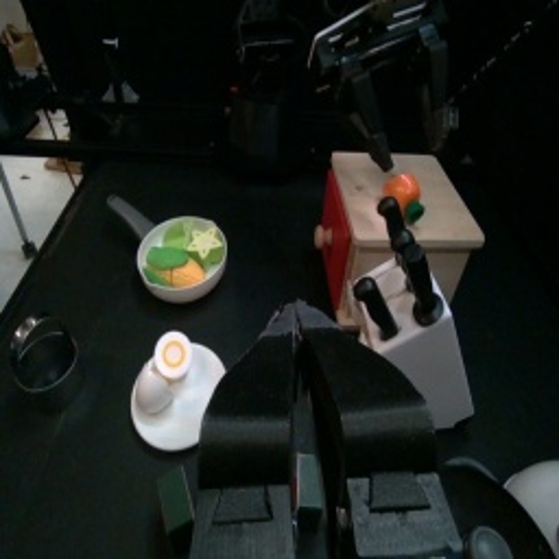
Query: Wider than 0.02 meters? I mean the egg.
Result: yes
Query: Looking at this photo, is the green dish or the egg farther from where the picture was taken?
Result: the green dish
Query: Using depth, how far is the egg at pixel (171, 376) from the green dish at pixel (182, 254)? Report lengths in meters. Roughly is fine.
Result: 0.18 meters
